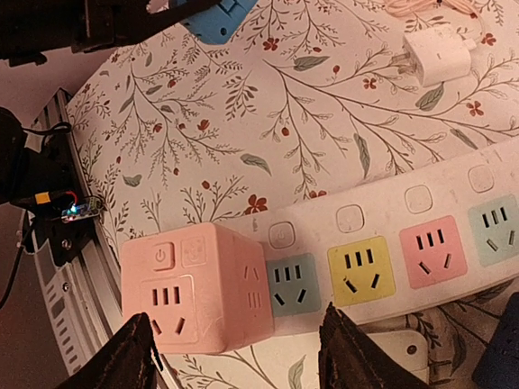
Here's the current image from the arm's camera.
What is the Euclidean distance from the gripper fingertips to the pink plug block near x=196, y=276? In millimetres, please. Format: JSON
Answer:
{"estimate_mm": 38}
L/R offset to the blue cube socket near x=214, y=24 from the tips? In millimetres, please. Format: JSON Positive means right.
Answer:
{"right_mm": -14}
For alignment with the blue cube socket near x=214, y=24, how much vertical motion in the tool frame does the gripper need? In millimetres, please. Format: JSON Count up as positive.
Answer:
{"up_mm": 96}
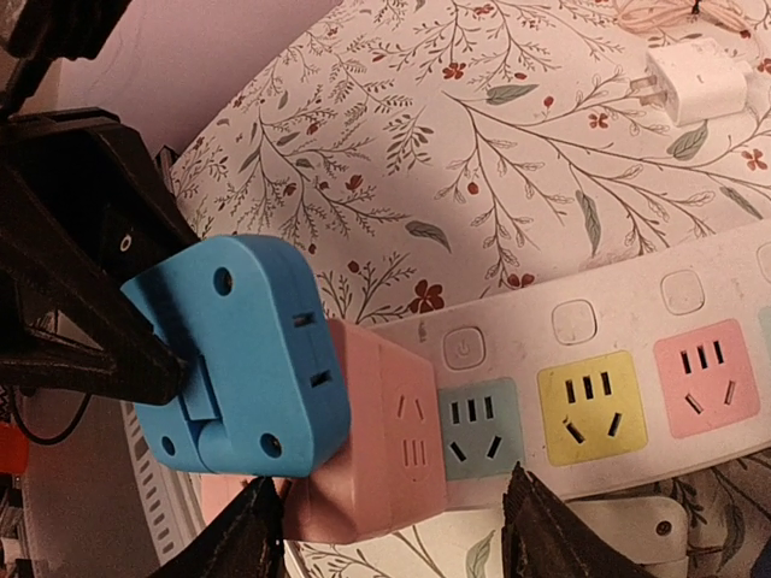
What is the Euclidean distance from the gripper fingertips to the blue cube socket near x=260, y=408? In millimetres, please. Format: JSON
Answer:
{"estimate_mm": 41}
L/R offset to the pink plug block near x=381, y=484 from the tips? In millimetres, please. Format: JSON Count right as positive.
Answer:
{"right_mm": -3}
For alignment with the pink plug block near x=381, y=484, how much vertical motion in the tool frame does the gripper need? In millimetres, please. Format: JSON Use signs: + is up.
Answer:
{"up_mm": 1}
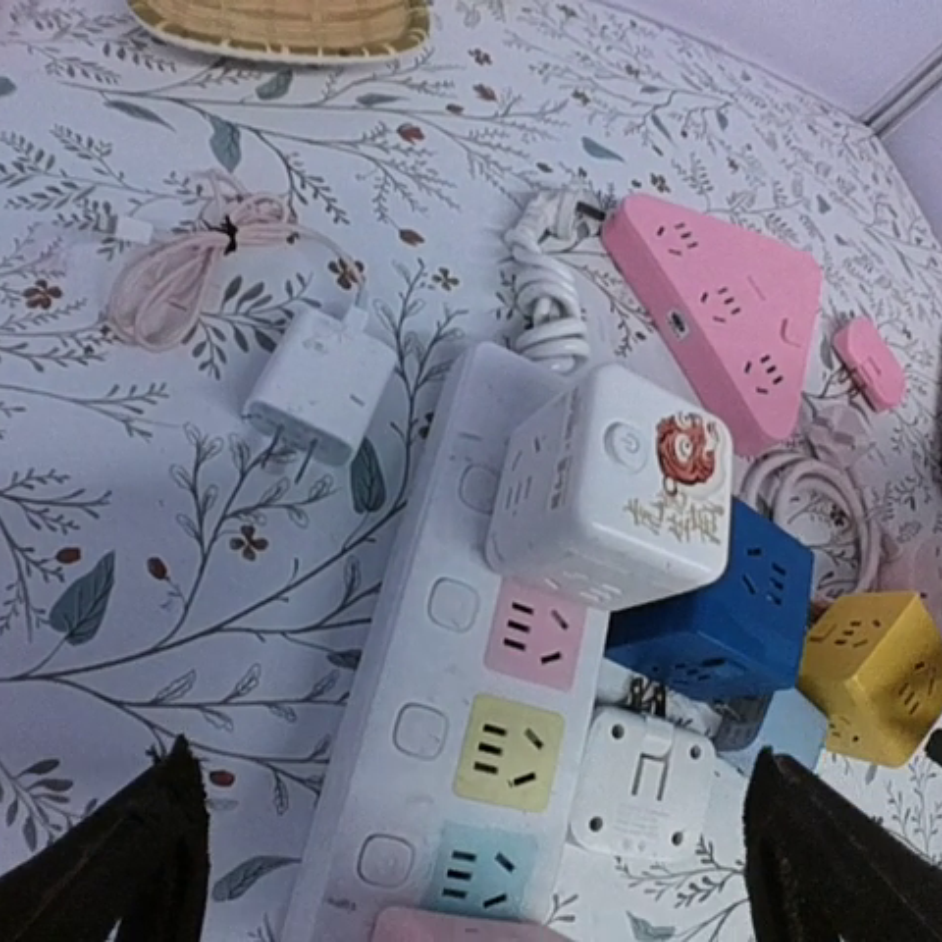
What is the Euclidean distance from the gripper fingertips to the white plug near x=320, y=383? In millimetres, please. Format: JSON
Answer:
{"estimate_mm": 159}
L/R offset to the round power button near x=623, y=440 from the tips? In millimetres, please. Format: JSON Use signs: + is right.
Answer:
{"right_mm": 40}
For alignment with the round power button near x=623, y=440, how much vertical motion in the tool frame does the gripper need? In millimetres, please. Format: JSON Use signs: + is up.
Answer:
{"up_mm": 15}
